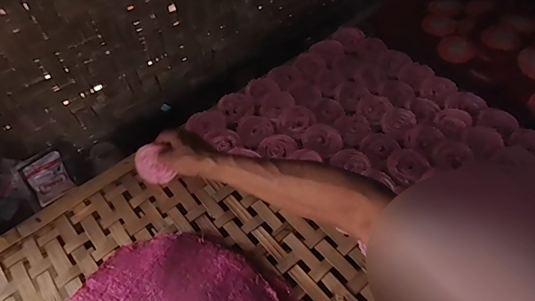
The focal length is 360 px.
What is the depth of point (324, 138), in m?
0.678
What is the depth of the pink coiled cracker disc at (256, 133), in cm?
71.0
